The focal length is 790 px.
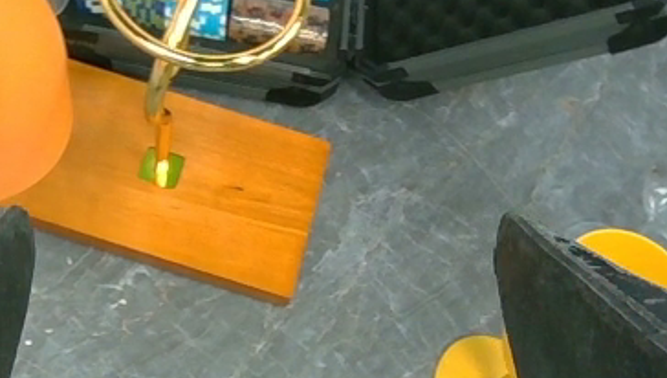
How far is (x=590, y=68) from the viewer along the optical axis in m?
0.676

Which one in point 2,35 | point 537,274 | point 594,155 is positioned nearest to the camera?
point 537,274

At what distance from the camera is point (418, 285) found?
0.548 metres

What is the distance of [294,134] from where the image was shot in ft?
1.812

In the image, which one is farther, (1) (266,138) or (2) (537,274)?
(1) (266,138)

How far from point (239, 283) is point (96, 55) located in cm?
18.7

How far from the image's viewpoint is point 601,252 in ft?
1.319

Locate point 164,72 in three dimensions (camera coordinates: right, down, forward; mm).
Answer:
(-84, -57, 381)

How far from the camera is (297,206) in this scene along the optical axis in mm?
529

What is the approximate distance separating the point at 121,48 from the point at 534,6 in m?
0.277

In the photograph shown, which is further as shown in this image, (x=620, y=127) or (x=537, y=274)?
(x=620, y=127)

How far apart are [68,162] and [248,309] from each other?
15.0 centimetres

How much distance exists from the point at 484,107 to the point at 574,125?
0.247 ft

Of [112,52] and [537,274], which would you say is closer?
[537,274]

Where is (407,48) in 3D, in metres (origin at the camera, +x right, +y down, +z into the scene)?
(0.051, -0.100, 0.560)

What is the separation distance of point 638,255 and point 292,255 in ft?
0.680

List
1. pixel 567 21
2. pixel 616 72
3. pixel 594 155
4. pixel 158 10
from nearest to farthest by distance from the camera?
pixel 567 21, pixel 158 10, pixel 594 155, pixel 616 72

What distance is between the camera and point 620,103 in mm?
667

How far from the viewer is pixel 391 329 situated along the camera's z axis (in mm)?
530

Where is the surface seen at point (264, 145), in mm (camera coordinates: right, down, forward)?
(-48, -30, 543)

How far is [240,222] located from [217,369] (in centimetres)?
9.3

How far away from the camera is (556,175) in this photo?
2.028 ft

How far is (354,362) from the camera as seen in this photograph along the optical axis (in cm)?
51.3
